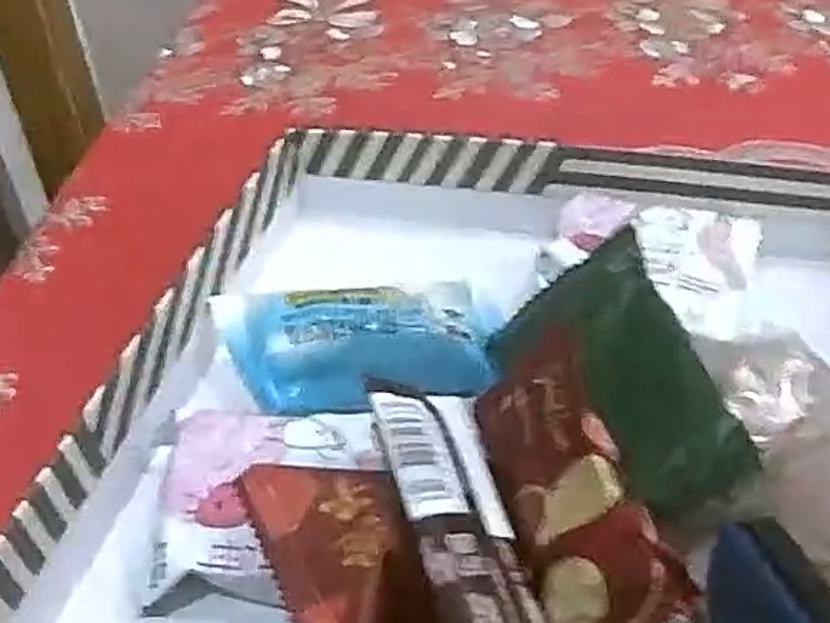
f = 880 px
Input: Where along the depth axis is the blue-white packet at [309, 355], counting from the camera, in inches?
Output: In camera coordinates, the blue-white packet at [309, 355] has a depth of 9.2 inches.
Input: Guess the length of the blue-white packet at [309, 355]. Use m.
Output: The estimate for the length of the blue-white packet at [309, 355] is 0.071 meters.
